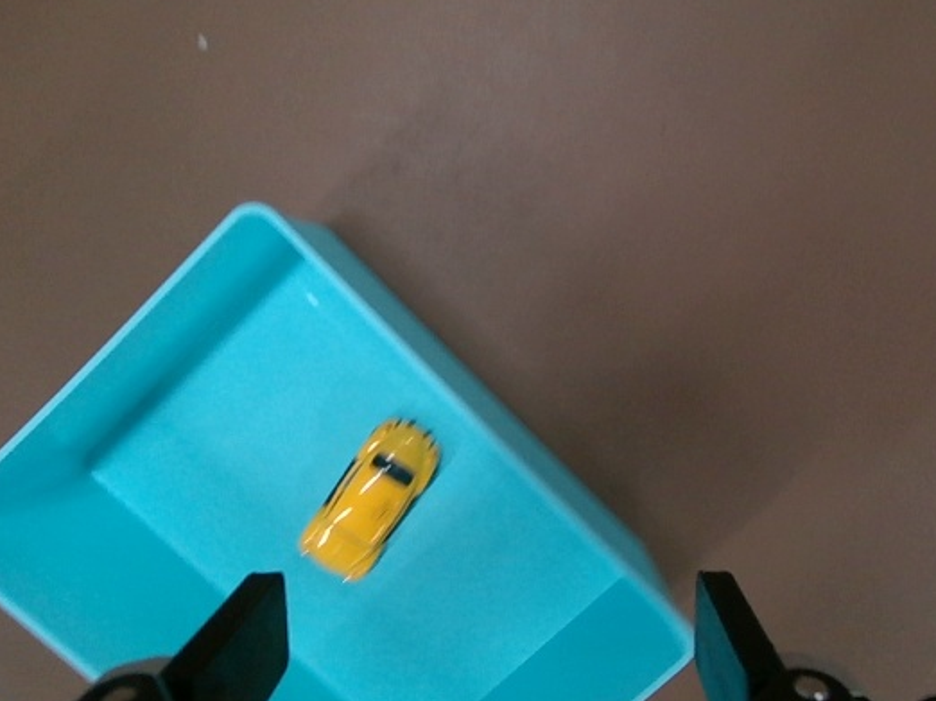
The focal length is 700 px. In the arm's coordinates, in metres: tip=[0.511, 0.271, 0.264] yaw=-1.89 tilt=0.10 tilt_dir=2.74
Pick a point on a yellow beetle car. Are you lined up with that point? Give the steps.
Yellow beetle car: pixel (393, 467)
Spot straight below the gripper: (523, 341)
Offset right in the picture: about -0.079 m
Offset up in the picture: about -0.068 m
Picture right, in the arm's axes = (cos(yaw), sin(yaw)) = (cos(-1.89), sin(-1.89)) = (-0.314, -0.949)
Picture up, in the arm's axes = (-sin(yaw), cos(yaw)) = (0.949, -0.314)
Move = offset right * picture right + offset up * picture up = -0.079 * (-0.314, -0.949) + (-0.068) * (0.949, -0.314) = (-0.040, 0.096) m
Goal = tip + move = (0.511, 0.271) + (-0.040, 0.096) = (0.471, 0.367) m
Length of the move = sqrt((-0.040)^2 + 0.096^2) = 0.104 m
Lined up (within 0.02 m)? 0.104 >= 0.02, so no
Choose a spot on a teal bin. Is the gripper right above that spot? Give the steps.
Teal bin: pixel (513, 619)
Spot straight below the gripper: (523, 341)
Offset right in the picture: about -0.011 m
Offset up in the picture: about -0.188 m
Picture right, in the arm's axes = (cos(yaw), sin(yaw)) = (cos(-1.89), sin(-1.89)) = (-0.314, -0.949)
Picture up, in the arm's axes = (-sin(yaw), cos(yaw)) = (0.949, -0.314)
Move = offset right * picture right + offset up * picture up = -0.011 * (-0.314, -0.949) + (-0.188) * (0.949, -0.314) = (-0.175, 0.069) m
Goal = tip + move = (0.511, 0.271) + (-0.175, 0.069) = (0.336, 0.340) m
Length of the move = sqrt((-0.175)^2 + 0.069^2) = 0.188 m
Lined up (within 0.02 m)? 0.188 >= 0.02, so no
